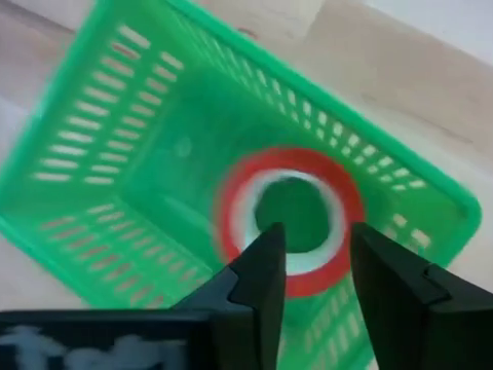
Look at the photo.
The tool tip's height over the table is 6 cm.
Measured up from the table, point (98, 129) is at 4 cm.
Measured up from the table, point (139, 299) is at 5 cm.
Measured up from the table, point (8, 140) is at 0 cm.
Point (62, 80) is 6 cm above the table.
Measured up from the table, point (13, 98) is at 0 cm.
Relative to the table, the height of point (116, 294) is 6 cm.
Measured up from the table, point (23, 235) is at 6 cm.
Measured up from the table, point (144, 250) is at 3 cm.
